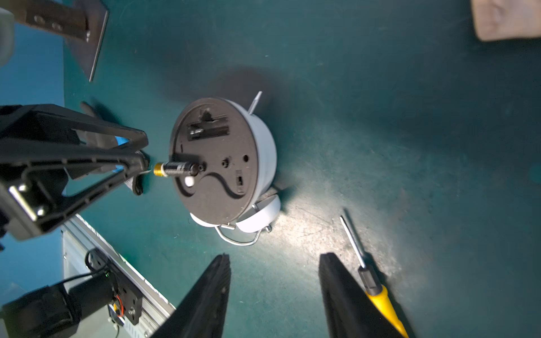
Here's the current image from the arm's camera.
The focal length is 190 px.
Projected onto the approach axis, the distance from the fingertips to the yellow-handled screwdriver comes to 0.040 m.
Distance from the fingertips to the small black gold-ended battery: 0.161 m.
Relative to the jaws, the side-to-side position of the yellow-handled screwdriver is 0.093 m right.
